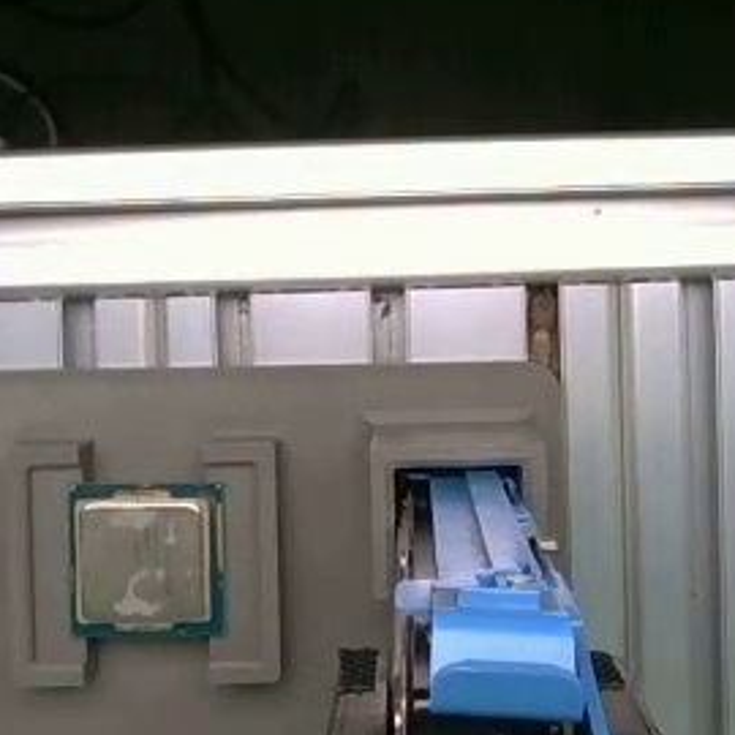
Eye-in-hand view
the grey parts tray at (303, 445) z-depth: 10.6 inches
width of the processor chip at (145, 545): 1.4 inches
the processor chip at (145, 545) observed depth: 10.1 inches
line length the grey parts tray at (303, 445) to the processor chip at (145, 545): 1.8 inches
